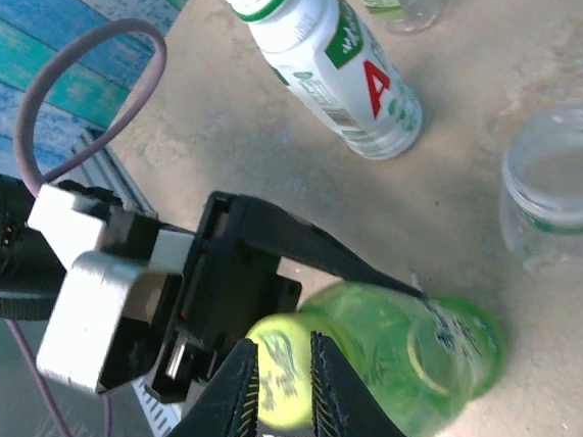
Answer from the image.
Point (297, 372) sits 10.4 cm from the camera.
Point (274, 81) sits 45.3 cm from the camera.
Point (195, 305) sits 17.6 cm from the camera.
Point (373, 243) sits 34.1 cm from the camera.
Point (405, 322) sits 13.3 cm from the camera.
